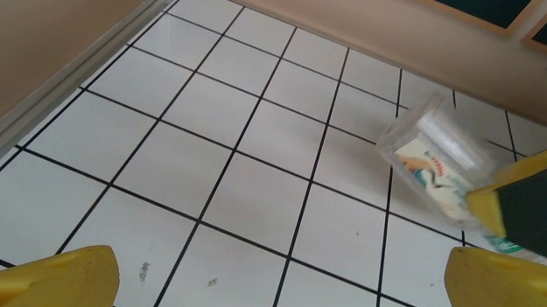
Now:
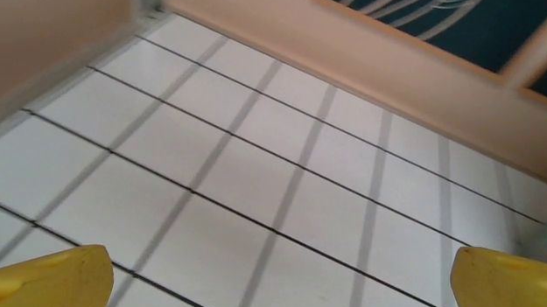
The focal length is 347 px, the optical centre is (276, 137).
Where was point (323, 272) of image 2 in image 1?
[356, 213]
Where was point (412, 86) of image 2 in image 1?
[421, 43]
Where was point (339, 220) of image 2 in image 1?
[365, 169]
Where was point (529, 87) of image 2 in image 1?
[532, 38]
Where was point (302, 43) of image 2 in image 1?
[315, 8]
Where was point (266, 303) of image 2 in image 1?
[312, 240]
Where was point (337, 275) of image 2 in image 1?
[368, 215]
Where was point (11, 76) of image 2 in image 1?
[54, 57]
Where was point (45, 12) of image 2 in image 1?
out of view
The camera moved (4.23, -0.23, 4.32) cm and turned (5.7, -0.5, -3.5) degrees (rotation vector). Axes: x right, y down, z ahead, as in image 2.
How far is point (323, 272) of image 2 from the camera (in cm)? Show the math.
Same point in image 1: (356, 213)
Lens distortion: small
Corrected for the turn = (356, 213) rotated by (-5.7, 0.5, 3.5) degrees = (355, 255)
Disparity in x = 355 - 323 = 32 px
Pixels from centre = 355 - 276 = 79 px
Depth = (focal length · move right - pixels from centre · move ahead) / disparity = (347 · 4.23 - 79 · 4.32) / 32 = (1467.81 - 341.28) / 32 = 1126.53 / 32 = 35.2 cm
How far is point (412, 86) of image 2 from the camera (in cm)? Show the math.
Same point in image 1: (421, 43)
Lens distortion: small
Corrected for the turn = (421, 43) rotated by (-5.7, 0.5, 3.5) degrees = (426, 88)
Disparity in x = 426 - 412 = 14 px
Pixels from centre = 426 - 276 = 150 px
Depth = (focal length · move right - pixels from centre · move ahead) / disparity = (347 · 4.23 - 150 · 4.32) / 14 = (1467.81 - 648) / 14 = 819.81 / 14 = 58.6 cm
